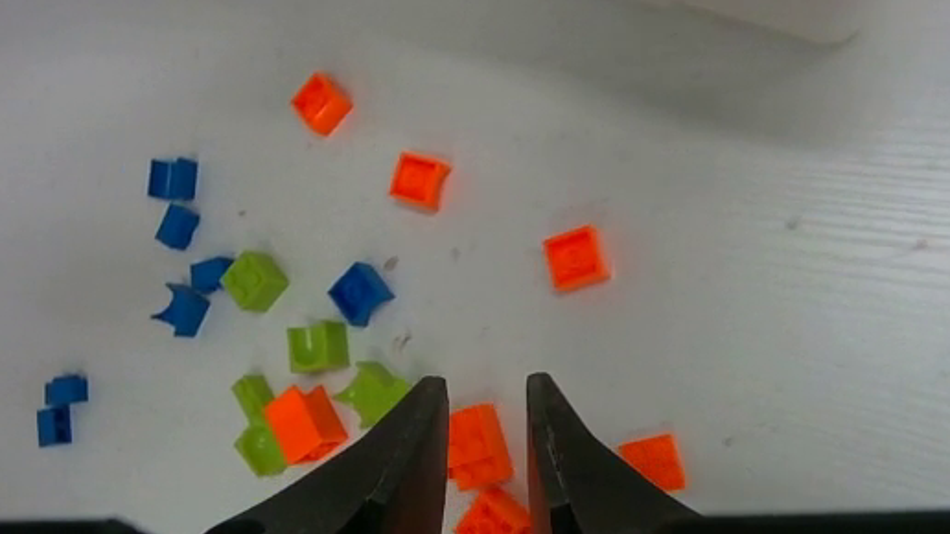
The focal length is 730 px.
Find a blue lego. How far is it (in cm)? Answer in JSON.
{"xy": [358, 291], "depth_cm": 24.4}
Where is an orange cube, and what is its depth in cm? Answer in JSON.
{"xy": [306, 424], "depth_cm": 23.9}
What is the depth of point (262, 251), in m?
0.272
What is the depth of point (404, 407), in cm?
12.3
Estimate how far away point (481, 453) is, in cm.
21.8
